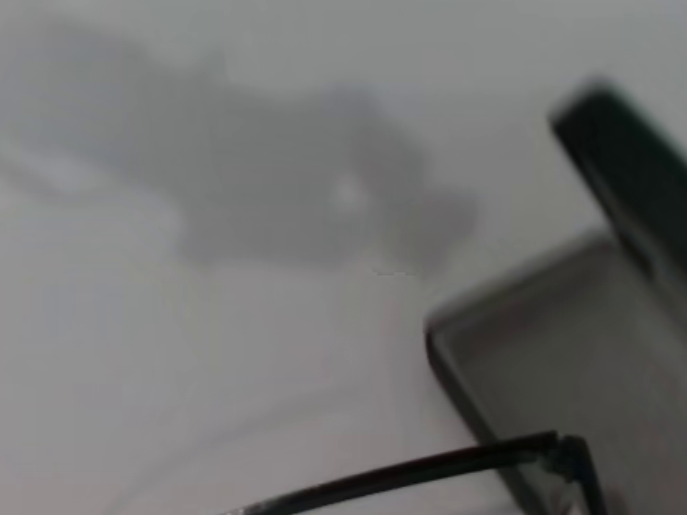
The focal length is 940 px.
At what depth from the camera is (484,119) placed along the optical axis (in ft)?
0.93

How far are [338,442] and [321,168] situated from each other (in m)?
0.08

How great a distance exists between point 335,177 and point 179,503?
102 millimetres

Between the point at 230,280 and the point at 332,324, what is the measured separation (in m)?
0.03

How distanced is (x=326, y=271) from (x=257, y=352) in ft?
0.10

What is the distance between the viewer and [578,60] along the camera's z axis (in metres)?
0.29

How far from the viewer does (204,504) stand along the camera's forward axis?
0.759 feet

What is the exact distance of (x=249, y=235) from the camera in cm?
26.9

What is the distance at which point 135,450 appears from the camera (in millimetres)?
240

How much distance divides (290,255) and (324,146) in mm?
39

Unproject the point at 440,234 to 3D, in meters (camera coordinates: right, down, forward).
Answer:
(0.027, -0.007, 0.264)

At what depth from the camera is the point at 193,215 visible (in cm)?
27.5

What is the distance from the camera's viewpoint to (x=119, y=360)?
25.3cm

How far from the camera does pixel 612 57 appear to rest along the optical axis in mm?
291

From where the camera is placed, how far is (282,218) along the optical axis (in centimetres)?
27.1

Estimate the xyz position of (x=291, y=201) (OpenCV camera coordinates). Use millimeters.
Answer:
(-15, -16, 274)

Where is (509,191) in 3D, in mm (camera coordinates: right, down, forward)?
(47, -19, 269)

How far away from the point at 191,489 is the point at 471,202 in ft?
0.36
